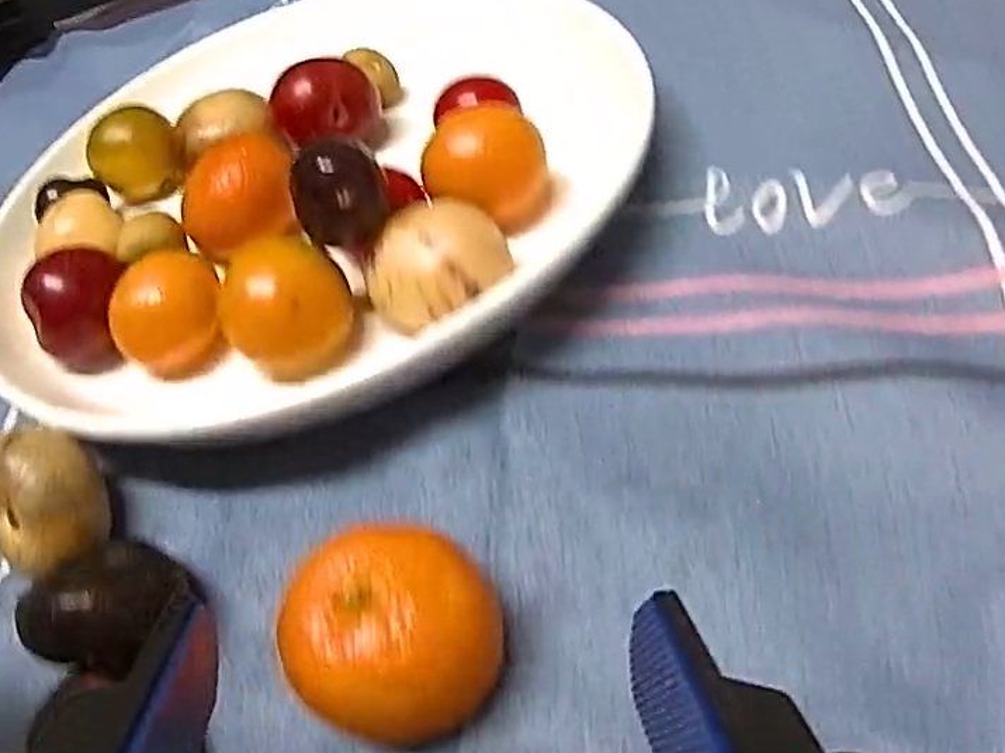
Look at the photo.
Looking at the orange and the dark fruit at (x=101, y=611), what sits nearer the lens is the orange.
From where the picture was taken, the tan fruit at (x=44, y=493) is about 20.7 cm away.
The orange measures 4.5 cm across.
